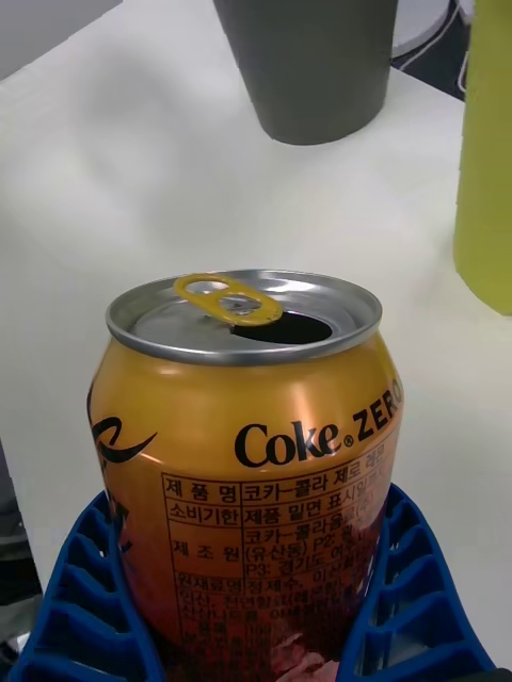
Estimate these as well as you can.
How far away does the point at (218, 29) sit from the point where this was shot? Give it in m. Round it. Looks like 0.68 meters.
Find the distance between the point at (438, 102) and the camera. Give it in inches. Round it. Estimated at 18 inches.
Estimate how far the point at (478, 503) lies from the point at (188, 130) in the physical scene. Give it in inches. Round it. I'd say 22 inches.
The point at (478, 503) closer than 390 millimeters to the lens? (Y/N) Y
